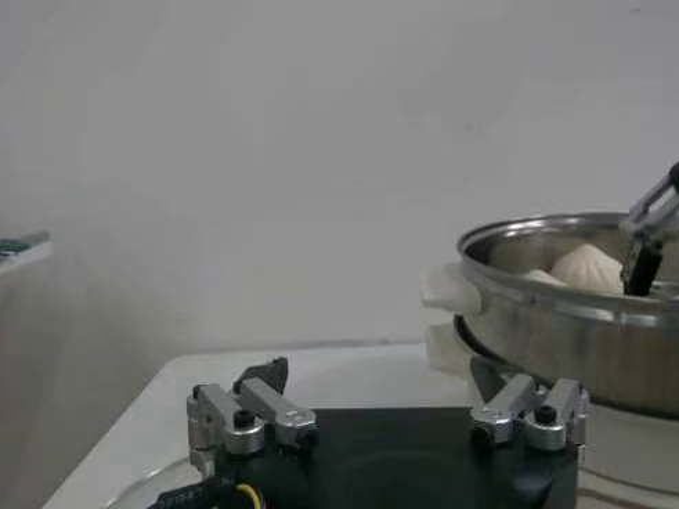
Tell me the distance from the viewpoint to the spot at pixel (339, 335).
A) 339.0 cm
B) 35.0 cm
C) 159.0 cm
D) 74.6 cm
D)
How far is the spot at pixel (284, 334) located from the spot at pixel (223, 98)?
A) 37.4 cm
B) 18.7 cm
A)
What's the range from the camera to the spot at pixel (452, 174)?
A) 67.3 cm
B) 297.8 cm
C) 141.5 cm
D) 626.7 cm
A)
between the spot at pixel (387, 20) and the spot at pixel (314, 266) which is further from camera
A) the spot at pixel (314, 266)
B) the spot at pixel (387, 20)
A)
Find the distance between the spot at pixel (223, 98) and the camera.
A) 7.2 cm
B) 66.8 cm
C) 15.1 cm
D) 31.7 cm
B)
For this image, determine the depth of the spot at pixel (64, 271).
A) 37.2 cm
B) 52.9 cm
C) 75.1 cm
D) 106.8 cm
C)
